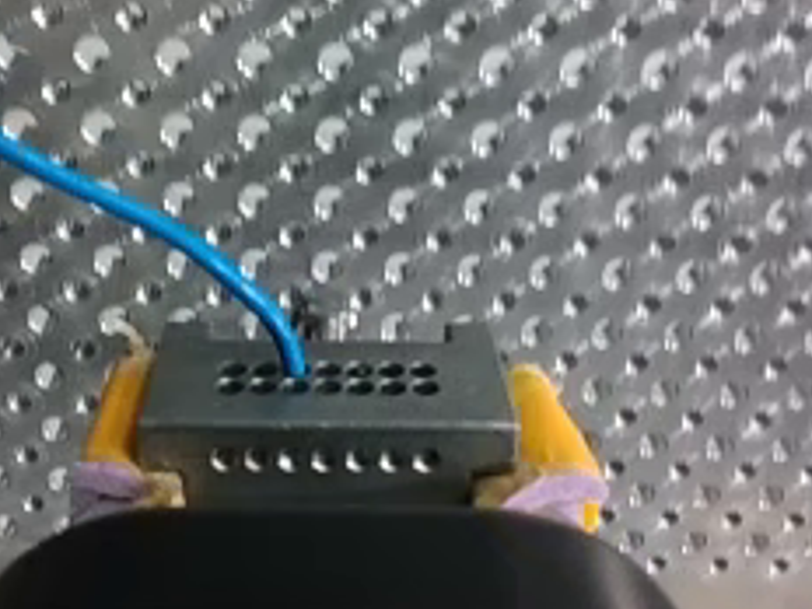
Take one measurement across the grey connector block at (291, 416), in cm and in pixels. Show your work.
Actual size ≈ 4.8 cm
Edges: (141, 416), (512, 416)
Size in pixels = 512 − 141 = 371 px
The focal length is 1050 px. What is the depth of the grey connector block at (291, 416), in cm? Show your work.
Depth = focal length × actual size / size in pixels = 1050 × 4.8 / 371 = 13.6 cm
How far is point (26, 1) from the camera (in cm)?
25.3
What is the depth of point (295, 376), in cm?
14.1
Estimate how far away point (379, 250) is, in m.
0.29
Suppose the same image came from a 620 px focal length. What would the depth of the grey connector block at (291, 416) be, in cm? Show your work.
Depth = focal length × actual size / size in pixels = 620 × 4.8 / 371 = 8.0 cm
